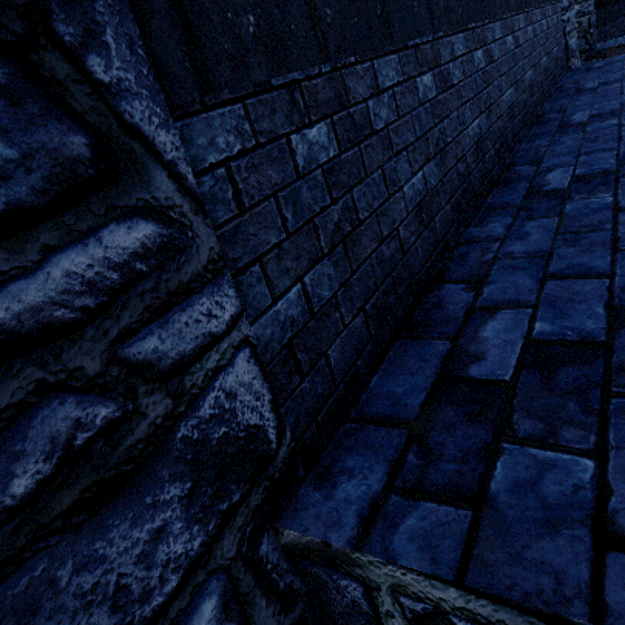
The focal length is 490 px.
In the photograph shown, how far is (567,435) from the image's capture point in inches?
58.3

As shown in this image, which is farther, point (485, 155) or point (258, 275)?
point (485, 155)

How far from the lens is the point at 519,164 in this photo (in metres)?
4.17

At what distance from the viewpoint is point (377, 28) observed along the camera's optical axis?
2.17 m

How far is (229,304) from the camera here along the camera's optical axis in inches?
52.8

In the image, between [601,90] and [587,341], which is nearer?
[587,341]

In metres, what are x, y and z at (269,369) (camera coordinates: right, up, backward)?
(-0.13, -0.17, -1.52)

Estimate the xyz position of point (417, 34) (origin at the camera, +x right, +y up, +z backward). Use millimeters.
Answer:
(571, 1527, -2587)

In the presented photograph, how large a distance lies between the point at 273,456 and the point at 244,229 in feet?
2.20

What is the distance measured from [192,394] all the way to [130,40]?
838 millimetres

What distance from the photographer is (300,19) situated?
1656 millimetres

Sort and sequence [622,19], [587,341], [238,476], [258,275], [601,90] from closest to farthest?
[238,476], [258,275], [587,341], [601,90], [622,19]

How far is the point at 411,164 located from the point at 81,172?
187cm

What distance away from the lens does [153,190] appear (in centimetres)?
111

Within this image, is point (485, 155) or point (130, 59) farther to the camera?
point (485, 155)

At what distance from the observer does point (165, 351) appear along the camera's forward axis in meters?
1.15

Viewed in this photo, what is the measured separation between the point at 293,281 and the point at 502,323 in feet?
3.18

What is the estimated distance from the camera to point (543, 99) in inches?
244

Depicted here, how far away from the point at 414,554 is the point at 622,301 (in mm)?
1358

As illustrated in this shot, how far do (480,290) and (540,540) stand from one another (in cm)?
132

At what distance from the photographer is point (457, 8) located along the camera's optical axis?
3206 mm

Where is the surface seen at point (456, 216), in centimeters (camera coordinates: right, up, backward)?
(89, 61, -307)

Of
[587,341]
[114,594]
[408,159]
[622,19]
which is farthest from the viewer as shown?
[622,19]
